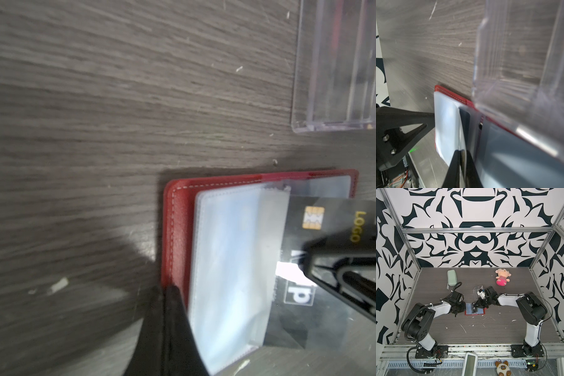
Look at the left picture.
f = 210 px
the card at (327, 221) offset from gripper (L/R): right by 8 centimetres
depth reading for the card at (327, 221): 10 centimetres
